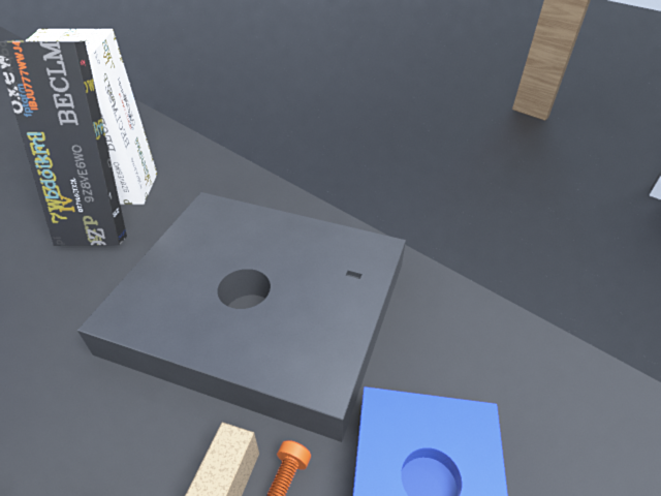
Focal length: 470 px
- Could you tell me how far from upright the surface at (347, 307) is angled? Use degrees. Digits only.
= 90
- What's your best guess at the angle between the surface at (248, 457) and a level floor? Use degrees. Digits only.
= 89
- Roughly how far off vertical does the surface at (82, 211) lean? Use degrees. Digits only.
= 18
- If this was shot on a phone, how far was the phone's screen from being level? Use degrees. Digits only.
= 46
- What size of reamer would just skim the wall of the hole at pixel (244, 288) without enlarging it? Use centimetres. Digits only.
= 3.8
